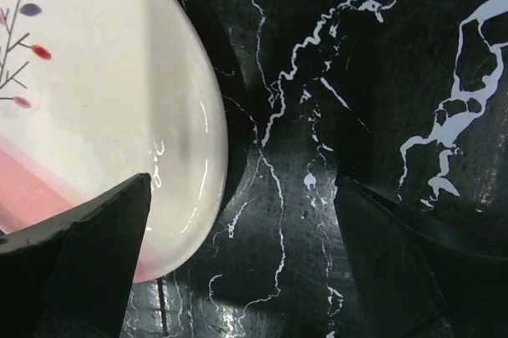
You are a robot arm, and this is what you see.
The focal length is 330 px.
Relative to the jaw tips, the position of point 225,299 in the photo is lower.
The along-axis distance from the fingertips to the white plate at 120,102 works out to 4.1 centimeters.
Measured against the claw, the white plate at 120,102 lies left.
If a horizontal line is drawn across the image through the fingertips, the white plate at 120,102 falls above it.
